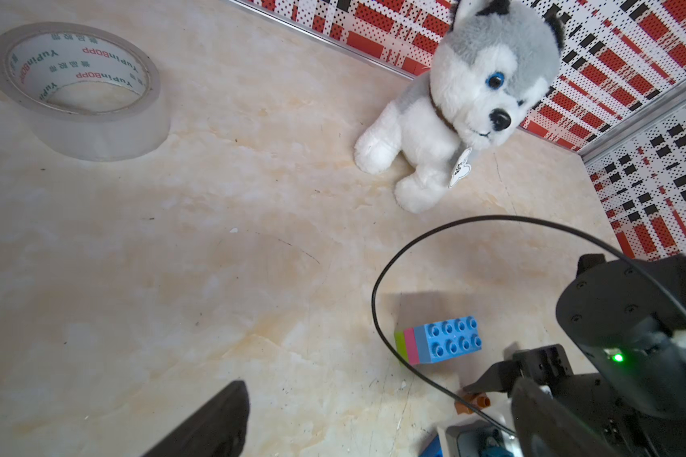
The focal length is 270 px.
If this photo were rotated 180 degrees, would the husky plush near x=459, y=110 end up right of centre?
Answer:
No
If the image were wrongly displayed as its mirror image, which way would one look from the tape roll near x=95, y=51 to find the husky plush near x=459, y=110, left or right?
Answer:
Left
Suppose someone pokes the tape roll near x=95, y=51 so it slides right in the picture; does it go away from the centre or toward the centre of the frame?
Answer:
Toward the centre
